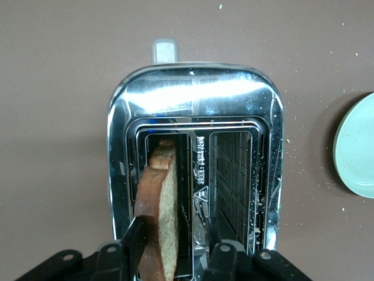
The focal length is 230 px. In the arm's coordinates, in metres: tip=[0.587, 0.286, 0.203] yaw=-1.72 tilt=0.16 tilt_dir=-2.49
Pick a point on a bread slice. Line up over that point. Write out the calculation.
Bread slice: at (159, 208)
Where the gripper would land: (173, 220)
Error right in the picture ≈ -0.009 m
Error up in the picture ≈ 0.022 m
Picture right, in the arm's axes = (cos(yaw), sin(yaw)) = (cos(-1.72), sin(-1.72)) = (-0.149, -0.989)
Picture up, in the arm's axes = (-sin(yaw), cos(yaw)) = (0.989, -0.149)
Move = error right × picture right + error up × picture up = -0.009 × (-0.149, -0.989) + 0.022 × (0.989, -0.149) = (0.023, 0.006) m
Target = tip + move = (0.587, 0.286) + (0.023, 0.006) = (0.610, 0.292) m
Length of the move = √(0.023² + 0.006²) = 0.024 m
Lined up already (within 0.02 m)? 0.024 ≥ 0.02, so no
